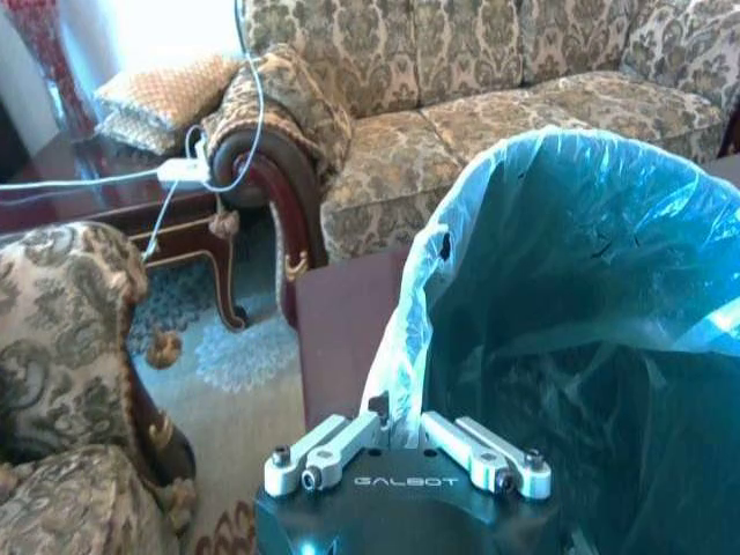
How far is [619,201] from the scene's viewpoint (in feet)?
0.760

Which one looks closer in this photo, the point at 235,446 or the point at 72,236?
the point at 72,236

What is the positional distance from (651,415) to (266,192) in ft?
3.748

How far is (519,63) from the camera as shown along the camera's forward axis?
69.48 inches

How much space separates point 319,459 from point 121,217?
136.6 centimetres

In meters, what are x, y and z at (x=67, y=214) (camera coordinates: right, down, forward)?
(-0.999, -0.164, 1.210)

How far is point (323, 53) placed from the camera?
5.204 ft

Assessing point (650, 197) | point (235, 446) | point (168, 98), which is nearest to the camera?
point (650, 197)

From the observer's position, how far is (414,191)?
127.5 cm

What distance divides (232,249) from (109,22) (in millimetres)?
1098

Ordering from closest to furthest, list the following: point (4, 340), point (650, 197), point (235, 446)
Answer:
1. point (650, 197)
2. point (4, 340)
3. point (235, 446)

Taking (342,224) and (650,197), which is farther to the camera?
(342,224)

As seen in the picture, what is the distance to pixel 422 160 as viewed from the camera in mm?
1342

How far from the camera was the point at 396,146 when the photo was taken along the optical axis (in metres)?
1.424

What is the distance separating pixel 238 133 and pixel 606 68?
1766 mm

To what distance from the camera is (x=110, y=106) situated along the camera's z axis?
1.407m

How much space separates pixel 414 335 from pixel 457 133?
141.4 centimetres

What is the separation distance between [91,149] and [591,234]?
1865 millimetres

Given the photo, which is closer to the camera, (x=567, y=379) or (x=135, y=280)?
(x=567, y=379)

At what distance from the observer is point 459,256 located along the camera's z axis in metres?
0.204

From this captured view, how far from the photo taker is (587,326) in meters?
0.271

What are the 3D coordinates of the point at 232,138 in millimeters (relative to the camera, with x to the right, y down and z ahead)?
(-430, -327, 1134)

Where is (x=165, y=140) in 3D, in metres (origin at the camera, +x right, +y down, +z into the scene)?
(-0.758, -0.384, 1.353)
